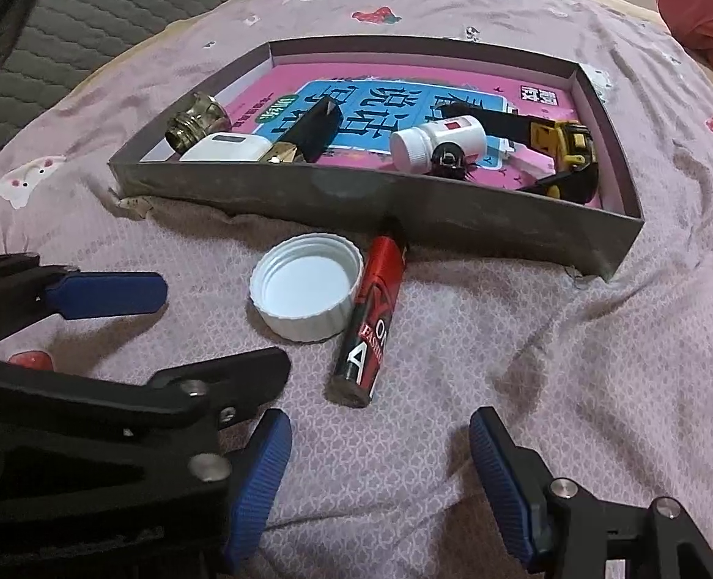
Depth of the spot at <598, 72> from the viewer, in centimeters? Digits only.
32.4
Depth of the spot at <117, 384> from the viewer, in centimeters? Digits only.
6.8
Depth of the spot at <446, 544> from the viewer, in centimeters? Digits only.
9.6
